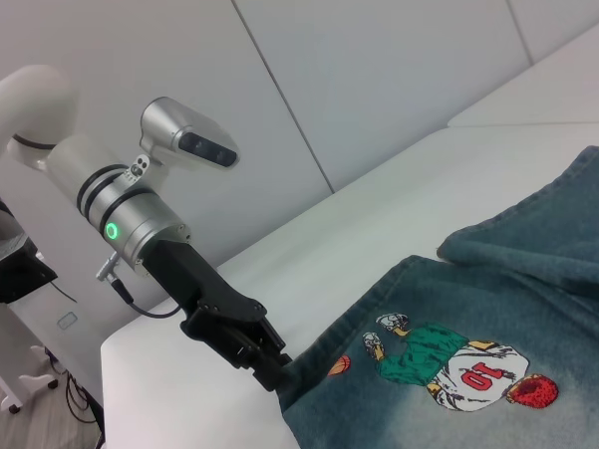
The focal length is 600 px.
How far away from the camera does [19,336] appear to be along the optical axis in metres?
3.287

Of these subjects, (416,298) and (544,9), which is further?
(544,9)

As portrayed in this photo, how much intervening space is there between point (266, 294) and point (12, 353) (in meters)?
2.947

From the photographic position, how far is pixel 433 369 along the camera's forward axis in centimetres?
40.9

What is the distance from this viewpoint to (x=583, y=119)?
0.671 m

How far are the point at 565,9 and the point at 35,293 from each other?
1459 millimetres

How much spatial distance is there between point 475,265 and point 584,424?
18.9 cm

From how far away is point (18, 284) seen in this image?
174.1cm

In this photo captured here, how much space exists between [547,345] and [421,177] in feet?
1.404

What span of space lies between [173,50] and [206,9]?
0.070 metres

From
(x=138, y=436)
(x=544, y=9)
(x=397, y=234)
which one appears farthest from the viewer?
(x=544, y=9)

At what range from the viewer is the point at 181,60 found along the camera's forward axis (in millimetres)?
815

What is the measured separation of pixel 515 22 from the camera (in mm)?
950

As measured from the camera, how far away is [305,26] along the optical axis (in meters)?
0.857

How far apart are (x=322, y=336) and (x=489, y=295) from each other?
0.137 m

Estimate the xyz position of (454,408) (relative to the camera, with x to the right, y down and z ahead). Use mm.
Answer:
(94, 112, 368)

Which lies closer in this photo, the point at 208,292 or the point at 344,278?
the point at 208,292

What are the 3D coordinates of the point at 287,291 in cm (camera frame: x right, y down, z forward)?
(-1.3, 7.4, 66.7)

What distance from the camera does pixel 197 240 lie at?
885 millimetres

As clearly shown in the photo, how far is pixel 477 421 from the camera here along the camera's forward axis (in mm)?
349

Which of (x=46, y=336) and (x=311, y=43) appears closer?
(x=311, y=43)

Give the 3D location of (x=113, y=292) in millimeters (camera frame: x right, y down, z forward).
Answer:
(-267, 97, 868)

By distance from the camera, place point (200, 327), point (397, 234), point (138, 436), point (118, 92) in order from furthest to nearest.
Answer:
1. point (118, 92)
2. point (397, 234)
3. point (138, 436)
4. point (200, 327)
